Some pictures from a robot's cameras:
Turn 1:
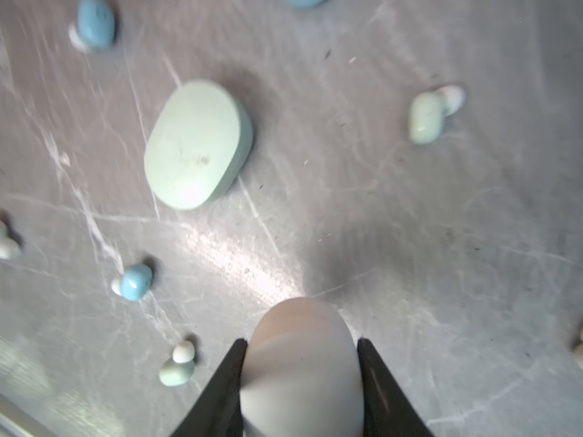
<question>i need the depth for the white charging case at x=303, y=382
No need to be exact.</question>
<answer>7 cm</answer>
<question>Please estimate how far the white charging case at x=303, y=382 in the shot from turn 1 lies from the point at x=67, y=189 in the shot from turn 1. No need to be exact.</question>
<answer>19 cm</answer>
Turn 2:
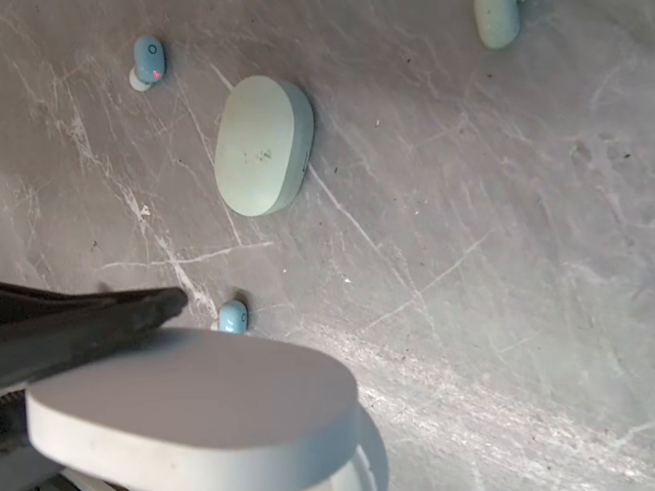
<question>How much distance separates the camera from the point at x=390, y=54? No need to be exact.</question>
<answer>24 cm</answer>
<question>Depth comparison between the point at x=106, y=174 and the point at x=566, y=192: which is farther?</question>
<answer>the point at x=106, y=174</answer>
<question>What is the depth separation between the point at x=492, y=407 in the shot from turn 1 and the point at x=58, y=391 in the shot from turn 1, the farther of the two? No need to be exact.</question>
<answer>7 cm</answer>
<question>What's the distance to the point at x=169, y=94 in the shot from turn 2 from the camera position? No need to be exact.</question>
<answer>30 cm</answer>
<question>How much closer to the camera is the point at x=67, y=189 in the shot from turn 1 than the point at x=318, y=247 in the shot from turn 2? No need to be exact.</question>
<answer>10 cm</answer>
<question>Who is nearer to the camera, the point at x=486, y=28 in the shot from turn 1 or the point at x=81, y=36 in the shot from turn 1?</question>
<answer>the point at x=486, y=28 in the shot from turn 1</answer>
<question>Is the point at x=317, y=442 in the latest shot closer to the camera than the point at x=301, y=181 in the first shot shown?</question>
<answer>yes</answer>
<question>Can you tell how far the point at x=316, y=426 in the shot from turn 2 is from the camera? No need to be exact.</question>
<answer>7 cm</answer>
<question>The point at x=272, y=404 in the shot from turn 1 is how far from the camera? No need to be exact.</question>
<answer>7 cm</answer>
